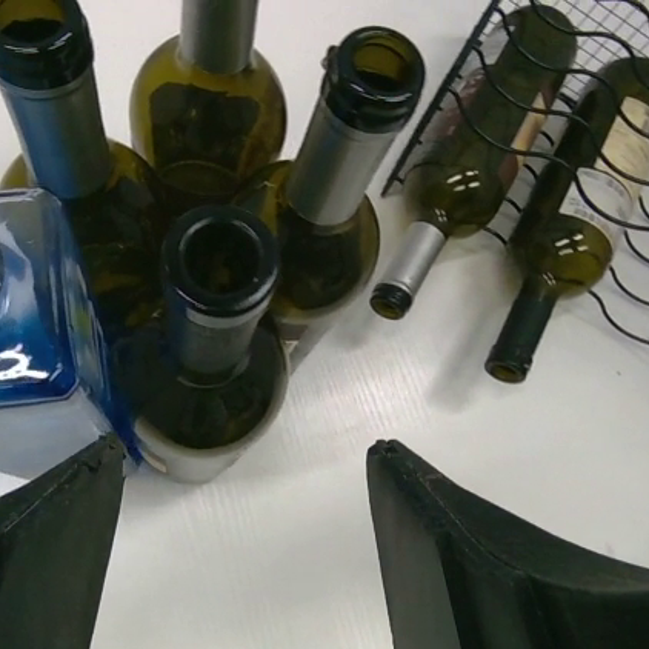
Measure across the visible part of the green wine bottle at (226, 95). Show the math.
Physical size: about 6.8 cm
Edge pixels: (130, 117), (279, 84)
Apparent size = sqrt((279 - 130)^2 + (117 - 84)^2) = 153 px
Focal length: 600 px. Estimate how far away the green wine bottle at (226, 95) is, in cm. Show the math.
Depth = focal length * physical size / apparent size = 600 * 6.8 / 153 = 26.7 cm
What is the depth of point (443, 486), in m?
0.11
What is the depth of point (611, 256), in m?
0.43
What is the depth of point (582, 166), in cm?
43.9
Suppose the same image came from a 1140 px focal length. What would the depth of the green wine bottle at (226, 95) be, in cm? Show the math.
Depth = focal length * physical size / apparent size = 1140 * 6.8 / 153 = 50.7 cm
